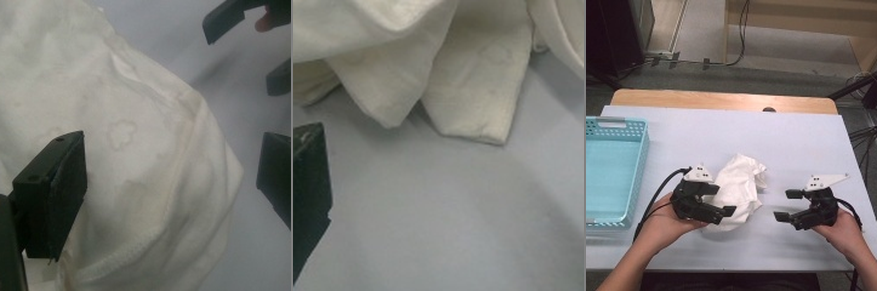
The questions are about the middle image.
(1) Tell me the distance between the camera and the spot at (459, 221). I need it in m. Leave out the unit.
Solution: 0.155
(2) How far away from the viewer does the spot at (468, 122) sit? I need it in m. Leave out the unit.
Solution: 0.169
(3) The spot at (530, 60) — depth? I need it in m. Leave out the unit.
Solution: 0.184
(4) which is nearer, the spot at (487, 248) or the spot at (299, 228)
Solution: spot at (299, 228)
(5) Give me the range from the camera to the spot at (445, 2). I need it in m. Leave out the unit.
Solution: 0.147
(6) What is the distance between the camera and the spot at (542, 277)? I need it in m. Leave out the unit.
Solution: 0.134
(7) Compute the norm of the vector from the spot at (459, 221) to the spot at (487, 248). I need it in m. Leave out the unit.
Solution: 0.016
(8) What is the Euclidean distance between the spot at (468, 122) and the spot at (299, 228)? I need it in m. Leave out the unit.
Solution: 0.100
